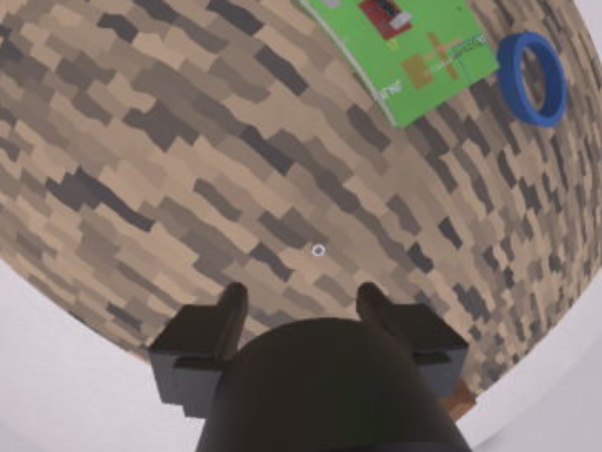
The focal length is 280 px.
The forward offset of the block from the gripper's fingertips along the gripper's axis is 10.2 cm.
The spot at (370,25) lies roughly 19.1 cm from the fingertips.
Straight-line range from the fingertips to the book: 18.5 cm.
